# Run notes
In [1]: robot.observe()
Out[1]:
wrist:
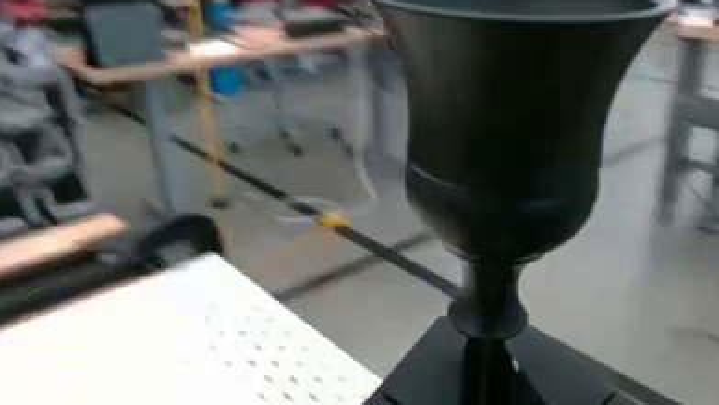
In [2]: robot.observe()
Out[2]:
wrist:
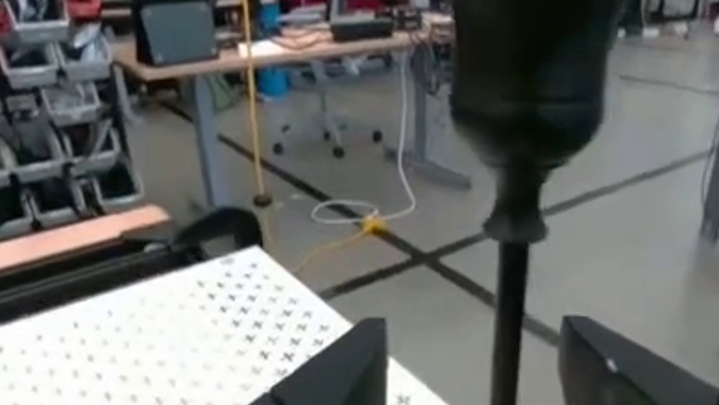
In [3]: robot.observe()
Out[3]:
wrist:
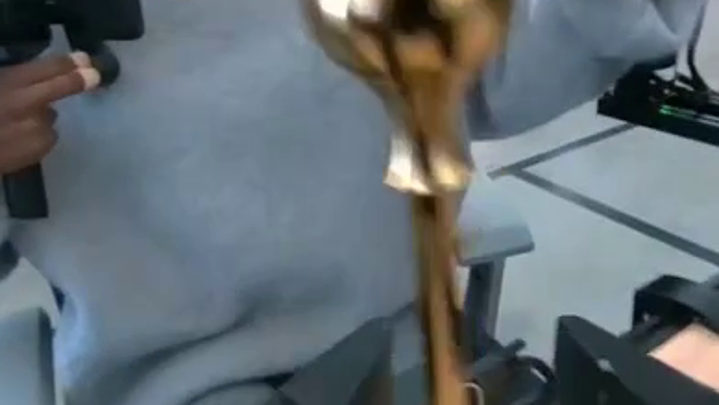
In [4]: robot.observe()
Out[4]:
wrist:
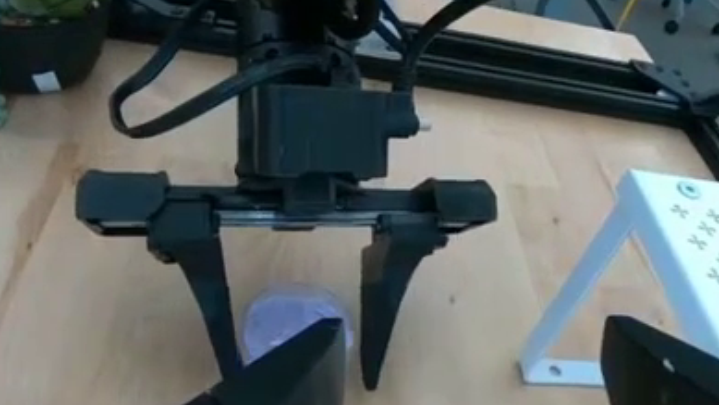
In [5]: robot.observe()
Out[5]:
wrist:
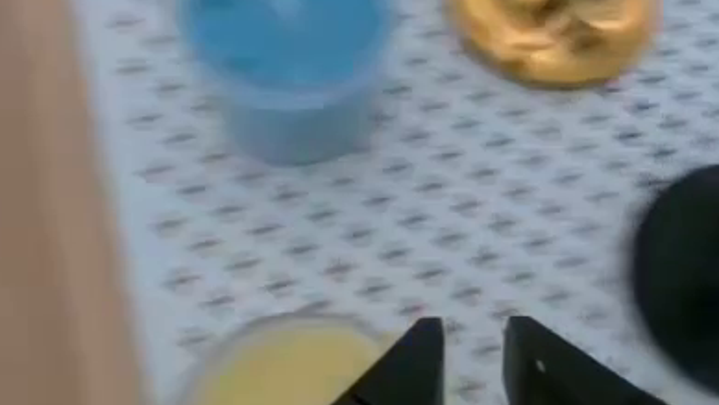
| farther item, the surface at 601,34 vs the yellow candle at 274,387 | The surface at 601,34. |
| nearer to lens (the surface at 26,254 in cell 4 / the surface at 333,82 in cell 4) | The surface at 333,82 in cell 4. |
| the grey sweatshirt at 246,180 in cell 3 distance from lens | 42 cm. |
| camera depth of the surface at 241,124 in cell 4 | 26 cm. |
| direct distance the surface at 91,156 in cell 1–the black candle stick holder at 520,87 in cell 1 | 363 cm. |
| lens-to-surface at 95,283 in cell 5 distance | 30 cm. |
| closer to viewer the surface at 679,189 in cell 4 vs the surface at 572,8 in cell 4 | The surface at 679,189 in cell 4. |
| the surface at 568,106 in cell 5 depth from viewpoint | 18 cm. |
